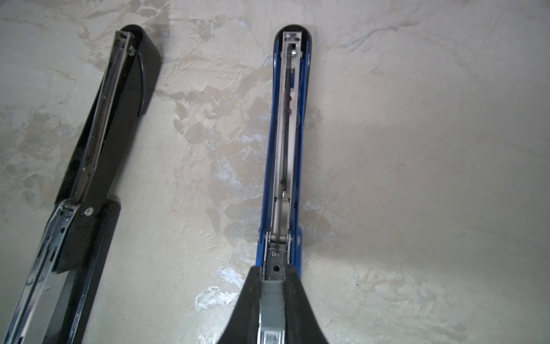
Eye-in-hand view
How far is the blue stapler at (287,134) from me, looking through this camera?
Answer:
150 mm
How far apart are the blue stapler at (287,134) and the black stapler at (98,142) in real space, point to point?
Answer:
145 mm
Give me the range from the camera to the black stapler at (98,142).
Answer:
148 mm
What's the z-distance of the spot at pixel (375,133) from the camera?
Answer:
151 mm
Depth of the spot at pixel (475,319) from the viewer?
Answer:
126 mm
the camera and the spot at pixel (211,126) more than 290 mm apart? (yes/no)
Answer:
No
